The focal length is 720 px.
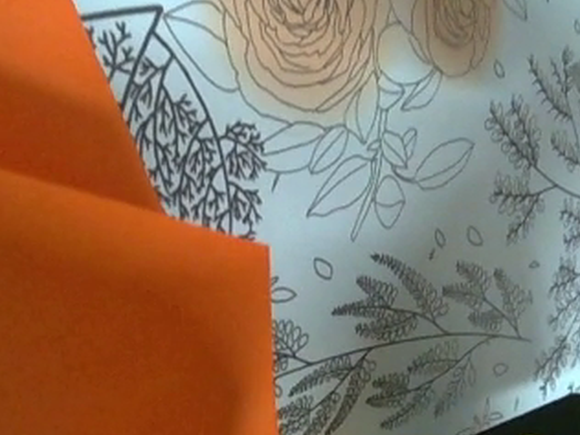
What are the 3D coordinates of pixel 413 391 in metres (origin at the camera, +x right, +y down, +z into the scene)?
(0.026, 0.037, 0.149)

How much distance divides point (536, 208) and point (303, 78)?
0.085 metres

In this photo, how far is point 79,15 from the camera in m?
0.091

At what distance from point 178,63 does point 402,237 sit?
0.198ft

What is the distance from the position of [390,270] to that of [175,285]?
70mm

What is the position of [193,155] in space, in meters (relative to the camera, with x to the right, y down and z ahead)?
(-0.014, -0.009, 0.105)

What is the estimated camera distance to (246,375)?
0.086 m

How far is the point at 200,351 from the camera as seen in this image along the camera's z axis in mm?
81

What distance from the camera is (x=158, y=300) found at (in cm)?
7.6

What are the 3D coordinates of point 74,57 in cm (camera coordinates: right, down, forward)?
(-2.7, -2.0, 8.8)

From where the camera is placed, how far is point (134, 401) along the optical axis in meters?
0.079

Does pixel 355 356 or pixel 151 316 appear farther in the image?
pixel 355 356

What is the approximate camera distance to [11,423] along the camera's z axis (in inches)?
2.89

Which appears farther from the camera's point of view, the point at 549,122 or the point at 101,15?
the point at 549,122

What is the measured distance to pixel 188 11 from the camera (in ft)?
0.335

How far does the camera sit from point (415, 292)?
0.146m

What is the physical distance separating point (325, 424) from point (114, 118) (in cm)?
7.0

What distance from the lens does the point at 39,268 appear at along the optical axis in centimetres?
7.2

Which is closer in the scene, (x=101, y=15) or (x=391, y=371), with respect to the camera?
(x=101, y=15)

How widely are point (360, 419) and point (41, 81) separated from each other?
0.088 m

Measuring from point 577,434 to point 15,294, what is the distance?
0.095m

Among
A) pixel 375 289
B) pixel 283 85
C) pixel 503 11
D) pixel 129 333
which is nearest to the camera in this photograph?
pixel 129 333

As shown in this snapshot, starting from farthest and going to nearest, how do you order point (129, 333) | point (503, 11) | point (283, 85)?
1. point (503, 11)
2. point (283, 85)
3. point (129, 333)
